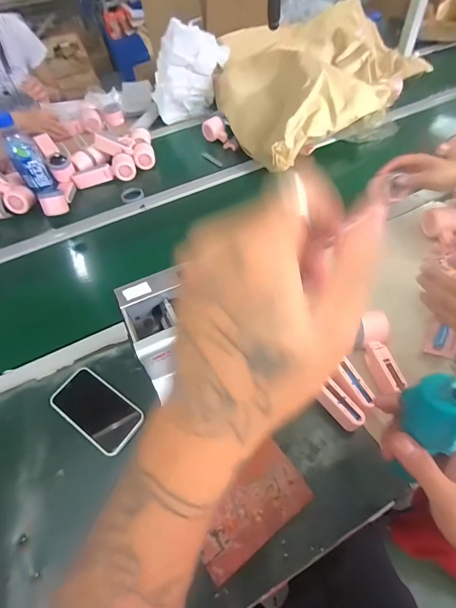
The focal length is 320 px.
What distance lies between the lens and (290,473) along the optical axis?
399 millimetres

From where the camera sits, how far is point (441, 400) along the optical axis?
23.8cm

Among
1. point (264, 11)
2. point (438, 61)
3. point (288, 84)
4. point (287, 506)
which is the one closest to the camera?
point (287, 506)

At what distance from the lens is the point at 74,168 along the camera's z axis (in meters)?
0.861

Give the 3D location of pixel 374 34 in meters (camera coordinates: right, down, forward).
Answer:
(0.560, -1.034, 1.221)

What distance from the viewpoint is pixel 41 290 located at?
1.127 meters

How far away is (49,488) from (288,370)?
0.466m

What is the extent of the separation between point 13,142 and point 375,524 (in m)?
1.096

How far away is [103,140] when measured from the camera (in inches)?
34.35

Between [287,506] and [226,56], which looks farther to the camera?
[226,56]

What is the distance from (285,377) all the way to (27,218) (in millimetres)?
945

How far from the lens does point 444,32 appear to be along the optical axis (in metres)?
1.268

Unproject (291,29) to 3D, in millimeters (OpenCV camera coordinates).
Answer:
(221, -951, 1103)

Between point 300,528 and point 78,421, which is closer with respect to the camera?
point 300,528

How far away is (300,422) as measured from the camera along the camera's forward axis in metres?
0.466

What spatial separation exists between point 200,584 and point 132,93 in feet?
4.797

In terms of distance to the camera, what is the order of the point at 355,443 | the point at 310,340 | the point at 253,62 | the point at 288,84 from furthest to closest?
the point at 253,62, the point at 288,84, the point at 355,443, the point at 310,340

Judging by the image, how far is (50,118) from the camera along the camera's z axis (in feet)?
3.320

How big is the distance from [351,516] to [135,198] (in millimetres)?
808

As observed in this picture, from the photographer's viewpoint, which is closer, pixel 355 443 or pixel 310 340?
pixel 310 340

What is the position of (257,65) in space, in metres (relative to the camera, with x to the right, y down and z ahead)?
(0.082, -0.656, 0.878)

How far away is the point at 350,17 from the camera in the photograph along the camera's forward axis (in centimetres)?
118.2

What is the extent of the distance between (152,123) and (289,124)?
22.02 inches
